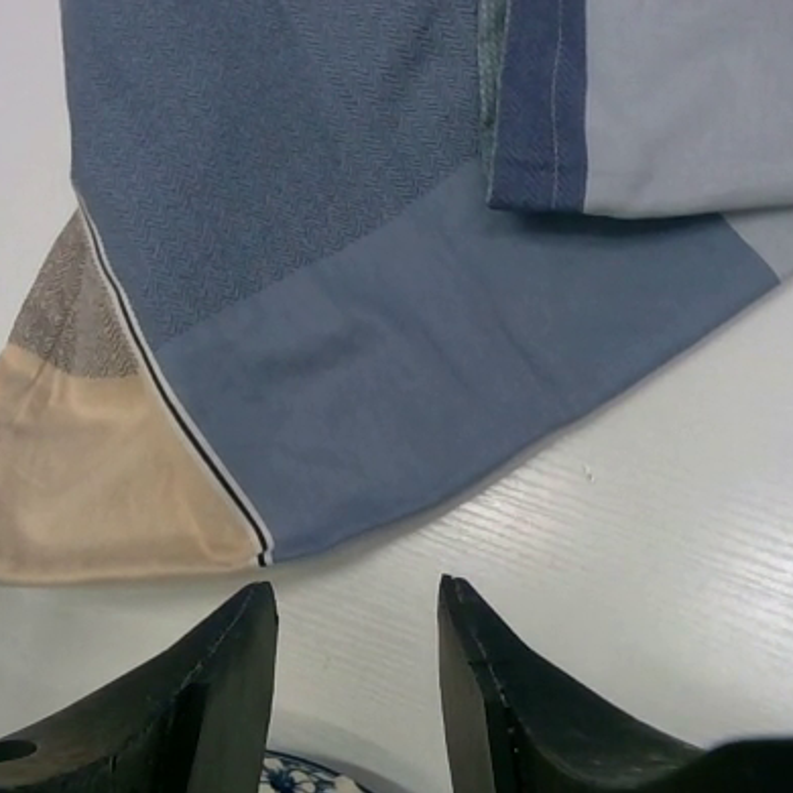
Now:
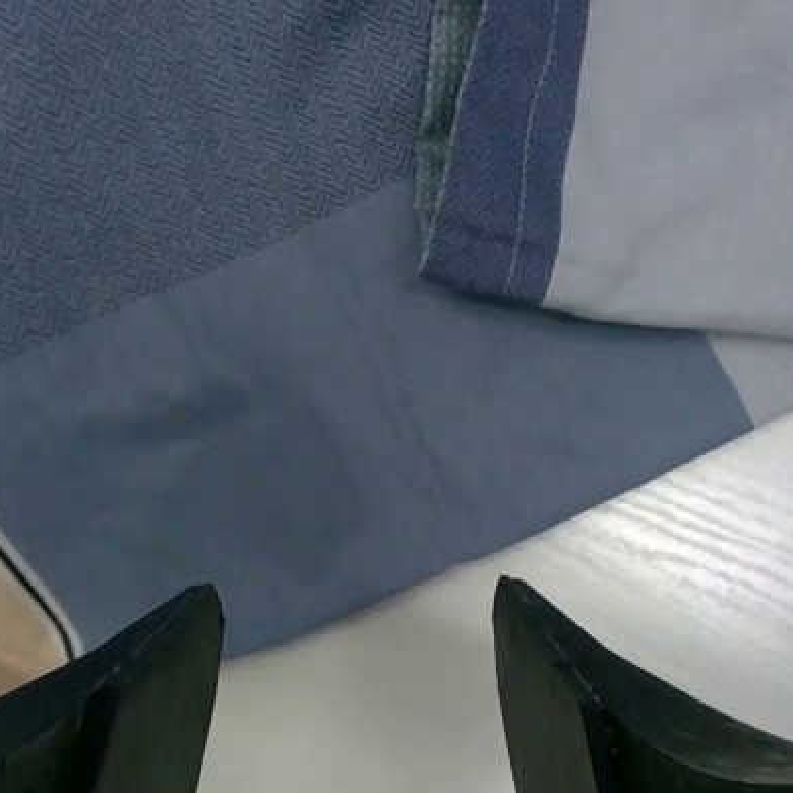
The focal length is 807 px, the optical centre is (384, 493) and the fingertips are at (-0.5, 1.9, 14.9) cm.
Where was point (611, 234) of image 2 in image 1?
[627, 150]
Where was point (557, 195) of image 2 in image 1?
[581, 131]
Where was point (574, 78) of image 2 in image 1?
[582, 54]
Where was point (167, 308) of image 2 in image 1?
[316, 275]
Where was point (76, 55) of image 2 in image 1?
[243, 118]
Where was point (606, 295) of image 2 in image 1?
[633, 196]
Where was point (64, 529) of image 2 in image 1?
[255, 445]
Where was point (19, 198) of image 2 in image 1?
[213, 210]
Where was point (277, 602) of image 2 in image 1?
[417, 481]
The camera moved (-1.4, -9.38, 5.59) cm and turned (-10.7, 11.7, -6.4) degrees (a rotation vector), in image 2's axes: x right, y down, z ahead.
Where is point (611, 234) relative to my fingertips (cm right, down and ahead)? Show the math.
Match in image 1: (627, 150)
Lens distortion: small
Without the rotation = (627, 150) rotated by (10.7, -11.7, 6.4) degrees = (517, -1)
Disparity in y = -1 - 234 = -235 px
Pixels from centre = -1 - 493 = -494 px
Depth = (focal length · move down - pixels from centre · move ahead) / disparity = (807 · (-9.38) - (-494) · 5.59) / (-235) = (-7569.66 - (-2761.46)) / (-235) = -4808.2 / (-235) = 20.5 cm
Right of the camera = (x - centre x) · depth / focal length = (611 - 384) · 20.5 / 807 = 5.8 cm
Down from the camera = (y - centre y) · depth / focal length = (234 - 493) · 20.5 / 807 = -6.6 cm
Offset = (right, down, depth) - fingertips = (5.8, -6.6, 20.5) - (-0.5, 1.9, 14.9) = (6.3, -8.5, 5.6) cm
Between the fingers? no
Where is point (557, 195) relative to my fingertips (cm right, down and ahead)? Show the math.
Match in image 1: (581, 131)
Lens distortion: small
Without the rotation = (581, 131) rotated by (10.7, -11.7, 6.4) degrees = (474, -34)
Disparity in y = -34 - 195 = -229 px
Pixels from centre = -34 - 493 = -527 px
Depth = (focal length · move down - pixels from centre · move ahead) / disparity = (807 · (-9.38) - (-527) · 5.59) / (-229) = (-7569.66 - (-2945.93)) / (-229) = -4623.73 / (-229) = 20.2 cm
Right of the camera = (x - centre x) · depth / focal length = (557 - 384) · 20.2 / 807 = 4.3 cm
Down from the camera = (y - centre y) · depth / focal length = (195 - 493) · 20.2 / 807 = -7.5 cm
Offset = (right, down, depth) - fingertips = (4.3, -7.5, 20.2) - (-0.5, 1.9, 14.9) = (4.8, -9.4, 5.3) cm
Between the fingers? no
